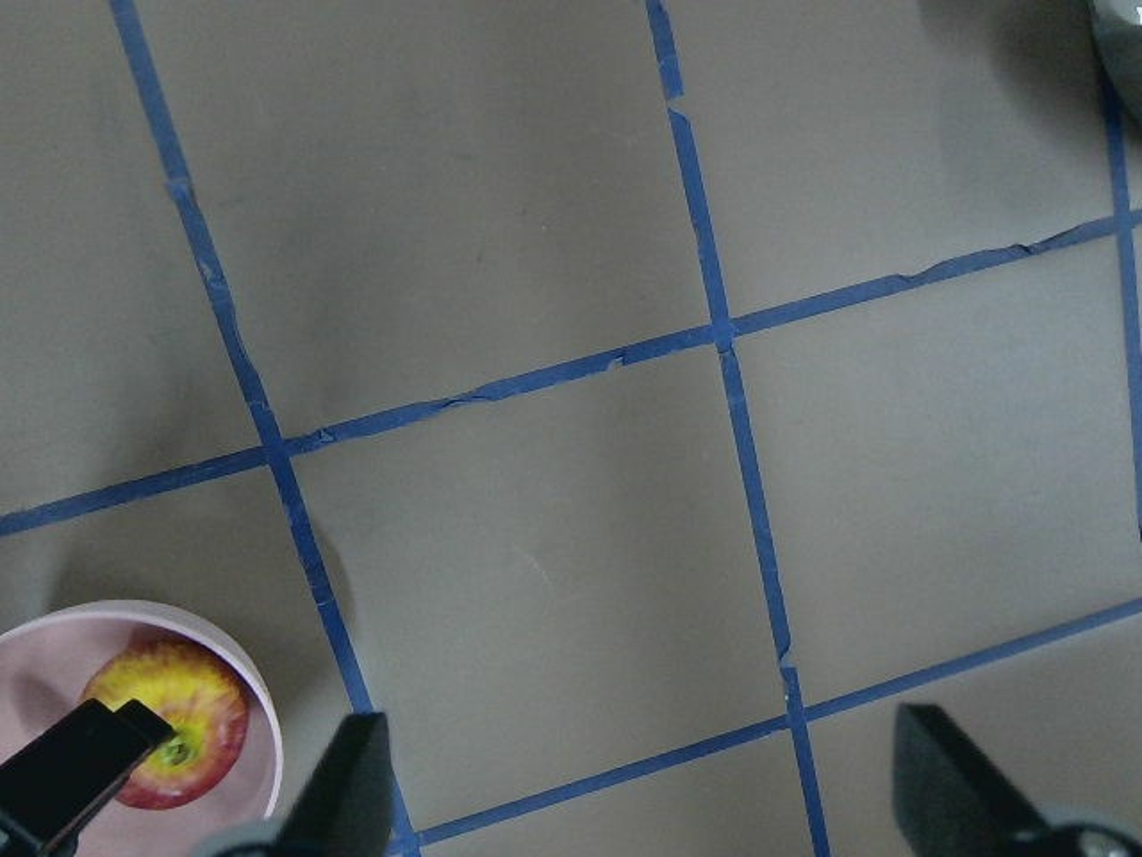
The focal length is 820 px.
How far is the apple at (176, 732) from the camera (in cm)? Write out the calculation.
Real size ≈ 8.1 cm
Opposite edges: (144, 644), (199, 795)
Size in pixels = √((199 − 144)² + (795 − 644)²) = 161 px
Depth = focal length × real size ÷ size in pixels = 820 × 8.1 ÷ 161 = 41.3 cm
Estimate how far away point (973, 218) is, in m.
0.441
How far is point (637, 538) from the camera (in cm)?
44.8
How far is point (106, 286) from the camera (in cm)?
38.2
